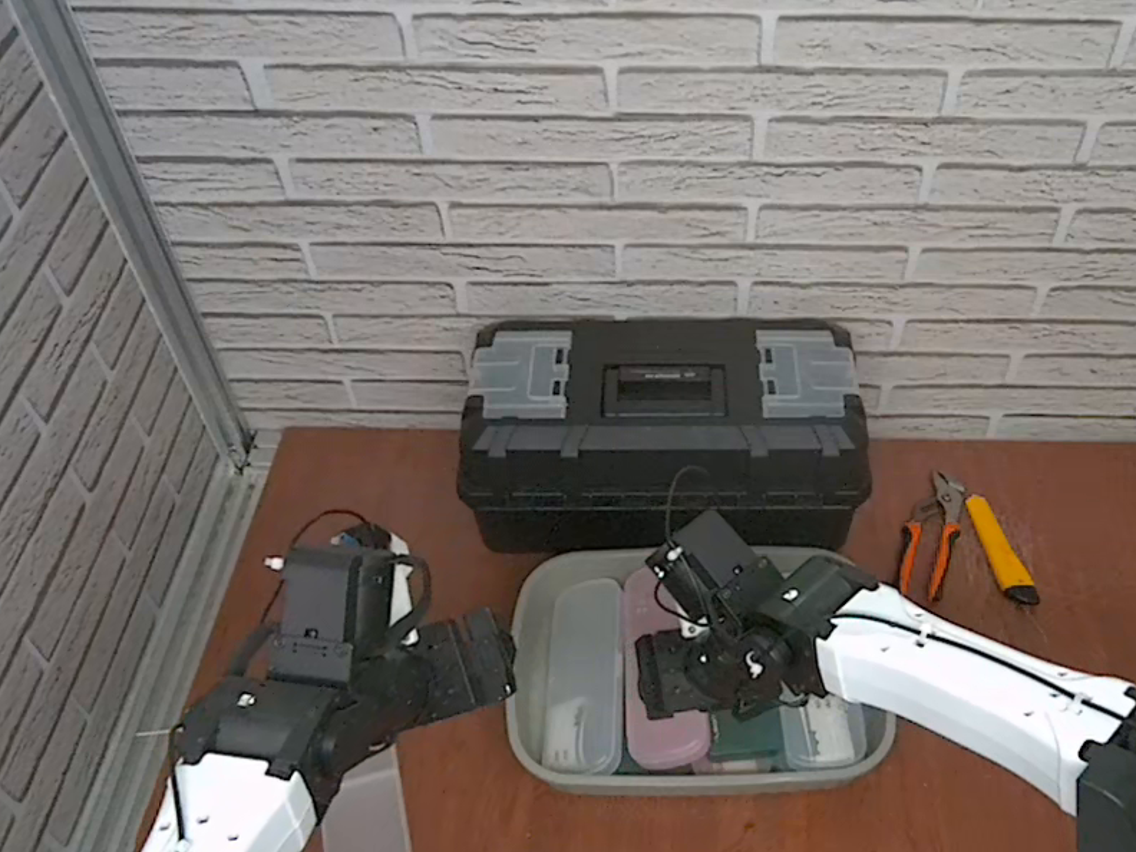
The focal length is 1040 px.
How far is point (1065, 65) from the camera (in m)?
0.919
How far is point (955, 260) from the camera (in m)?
1.084
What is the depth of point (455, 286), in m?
1.112
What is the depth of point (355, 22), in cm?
89.3
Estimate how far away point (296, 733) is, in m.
0.537
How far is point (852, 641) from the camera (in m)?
0.619
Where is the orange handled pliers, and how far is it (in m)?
(945, 498), 1.171 m
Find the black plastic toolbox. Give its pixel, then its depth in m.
(684, 429), 0.998 m
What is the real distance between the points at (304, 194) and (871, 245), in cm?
57.2
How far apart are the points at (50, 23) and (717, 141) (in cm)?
57.5
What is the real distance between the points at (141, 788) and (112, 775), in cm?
6.4
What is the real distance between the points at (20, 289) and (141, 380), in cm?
20.8
